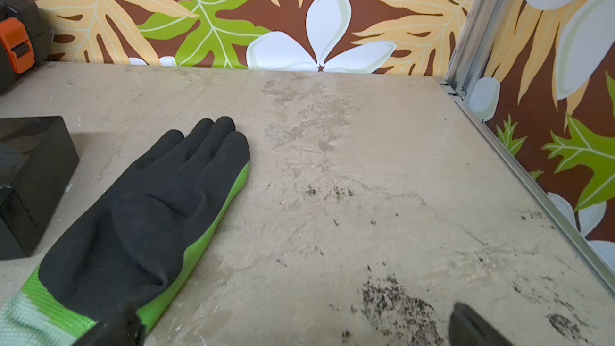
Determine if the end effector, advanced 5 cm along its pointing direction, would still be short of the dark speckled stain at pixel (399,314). Yes
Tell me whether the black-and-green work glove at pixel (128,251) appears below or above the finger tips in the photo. Above
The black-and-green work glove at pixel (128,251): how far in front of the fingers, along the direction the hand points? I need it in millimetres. 89 mm
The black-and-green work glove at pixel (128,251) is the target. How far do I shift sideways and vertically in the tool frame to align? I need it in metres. Left 0.103 m, down 0.062 m
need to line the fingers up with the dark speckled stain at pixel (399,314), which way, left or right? Right
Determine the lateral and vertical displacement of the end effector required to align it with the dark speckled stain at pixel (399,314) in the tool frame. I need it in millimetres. Right 70 mm, down 96 mm
